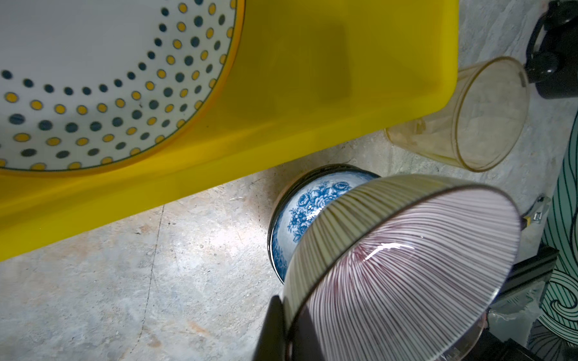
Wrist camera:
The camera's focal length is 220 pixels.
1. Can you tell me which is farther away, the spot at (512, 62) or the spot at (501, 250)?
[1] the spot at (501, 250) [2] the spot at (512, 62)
[2]
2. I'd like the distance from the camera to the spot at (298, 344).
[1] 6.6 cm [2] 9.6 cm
[1]
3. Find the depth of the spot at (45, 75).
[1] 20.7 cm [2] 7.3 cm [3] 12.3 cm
[3]
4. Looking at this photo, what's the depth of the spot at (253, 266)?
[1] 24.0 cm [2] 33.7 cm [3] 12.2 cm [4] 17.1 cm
[1]
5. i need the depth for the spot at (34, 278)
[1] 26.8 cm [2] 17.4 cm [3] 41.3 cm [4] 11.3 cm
[2]
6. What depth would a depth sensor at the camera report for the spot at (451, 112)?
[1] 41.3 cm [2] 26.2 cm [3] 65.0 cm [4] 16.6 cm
[4]
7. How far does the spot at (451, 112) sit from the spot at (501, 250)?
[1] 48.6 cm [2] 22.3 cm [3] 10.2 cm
[3]
